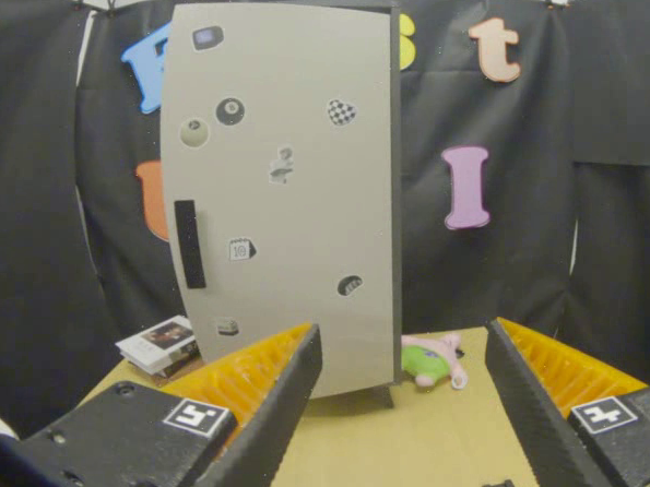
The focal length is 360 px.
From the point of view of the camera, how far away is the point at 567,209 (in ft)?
3.529

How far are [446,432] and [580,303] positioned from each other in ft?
2.893

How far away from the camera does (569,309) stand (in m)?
1.162

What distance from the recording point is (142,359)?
774mm

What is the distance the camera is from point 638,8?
504mm

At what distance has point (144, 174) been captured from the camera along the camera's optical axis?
41.82 inches

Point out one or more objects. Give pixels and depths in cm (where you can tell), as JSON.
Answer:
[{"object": "wooden table", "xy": [394, 448], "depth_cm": 60.2}, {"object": "tall pale grey shoe cabinet", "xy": [281, 197]}, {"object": "dark vertical handle", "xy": [189, 244]}]

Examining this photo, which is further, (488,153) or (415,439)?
(488,153)

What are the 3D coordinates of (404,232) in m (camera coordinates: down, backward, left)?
(-0.040, -1.136, -0.256)

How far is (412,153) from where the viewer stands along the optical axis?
1064 mm

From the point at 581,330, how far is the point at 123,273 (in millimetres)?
1717

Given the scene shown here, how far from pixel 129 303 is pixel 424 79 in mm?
1380

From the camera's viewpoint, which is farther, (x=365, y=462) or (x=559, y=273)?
(x=559, y=273)

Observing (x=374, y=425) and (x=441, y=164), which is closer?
(x=374, y=425)

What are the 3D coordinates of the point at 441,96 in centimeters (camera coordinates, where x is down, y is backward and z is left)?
(-53.7, -100.7, -36.2)

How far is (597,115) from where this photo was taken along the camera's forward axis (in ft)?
2.809

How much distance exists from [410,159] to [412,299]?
1.790 ft

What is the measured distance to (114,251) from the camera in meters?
1.137
